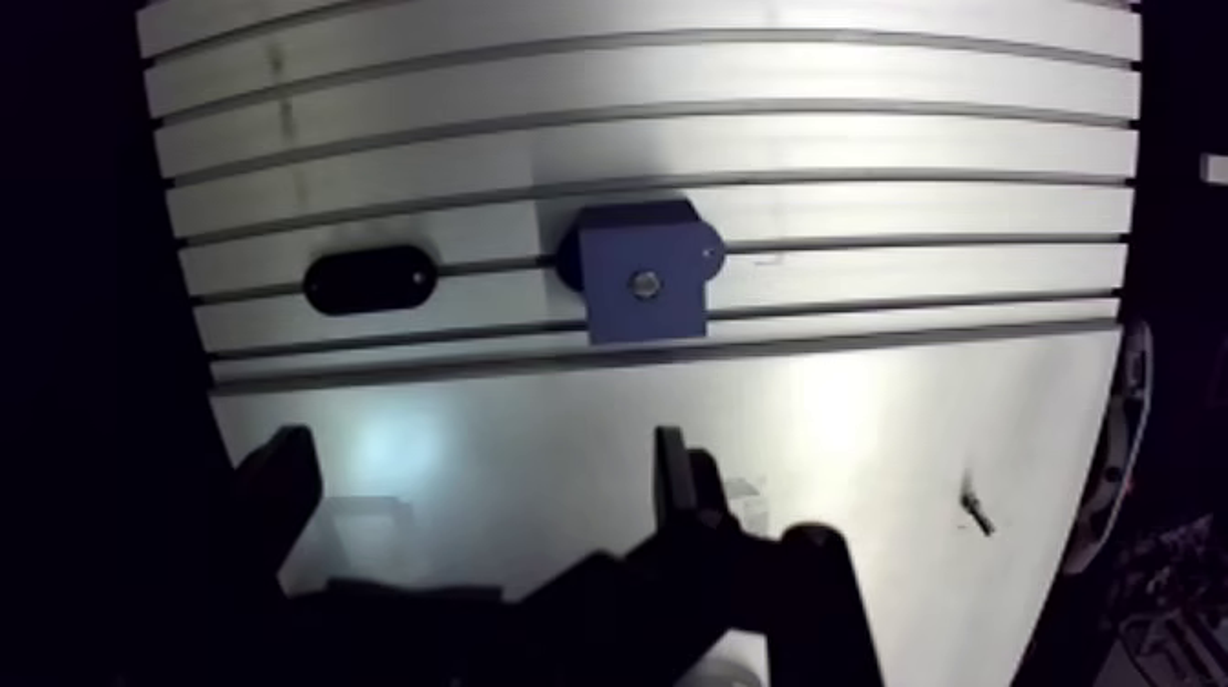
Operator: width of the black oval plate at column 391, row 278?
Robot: That'd be about 4.4 centimetres.
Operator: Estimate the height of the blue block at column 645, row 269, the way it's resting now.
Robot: Its top is 6.8 centimetres up.
